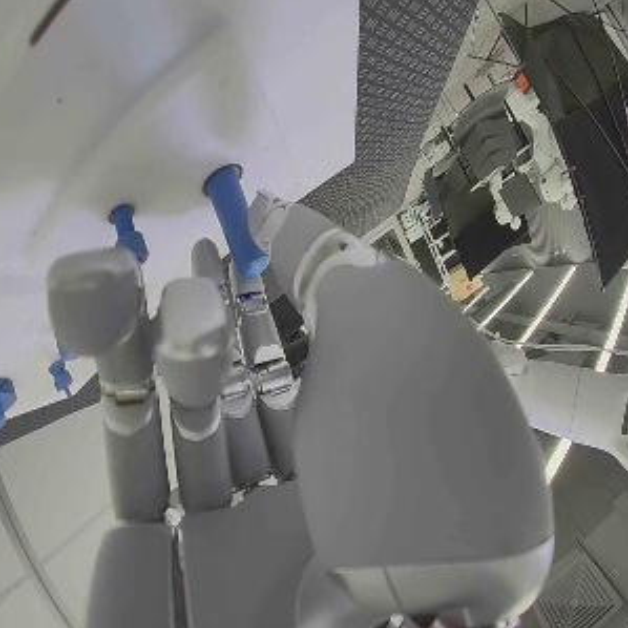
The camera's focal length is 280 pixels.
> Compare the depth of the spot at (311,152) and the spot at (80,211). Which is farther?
spot at (311,152)
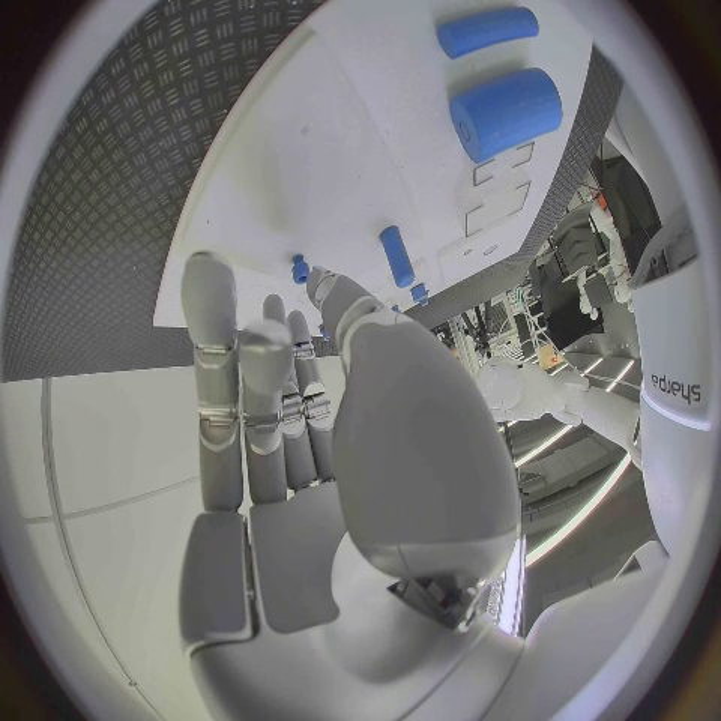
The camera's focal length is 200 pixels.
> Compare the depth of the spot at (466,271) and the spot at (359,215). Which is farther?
spot at (466,271)
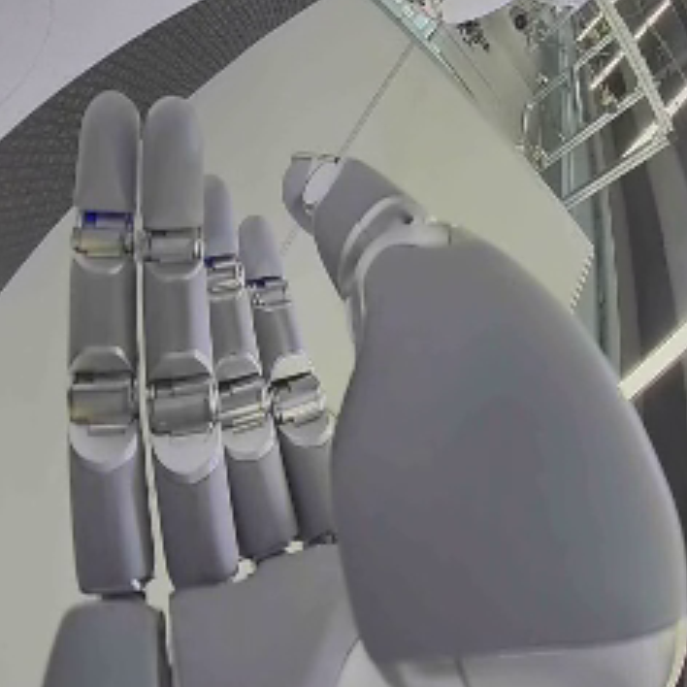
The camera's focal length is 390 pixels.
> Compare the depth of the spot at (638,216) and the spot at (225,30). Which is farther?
spot at (638,216)
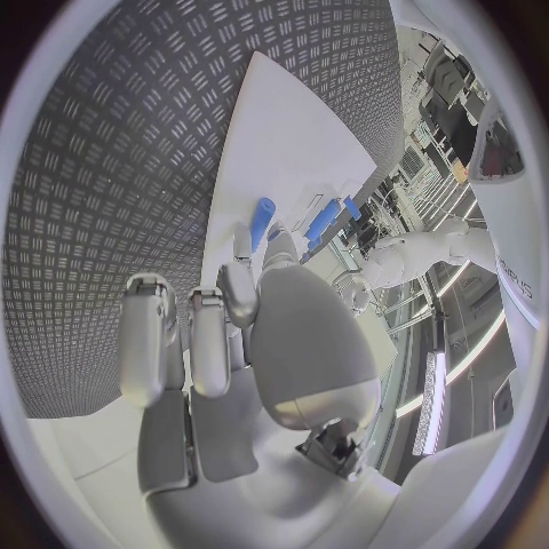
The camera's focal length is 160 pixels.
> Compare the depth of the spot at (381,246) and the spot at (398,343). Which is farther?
spot at (398,343)
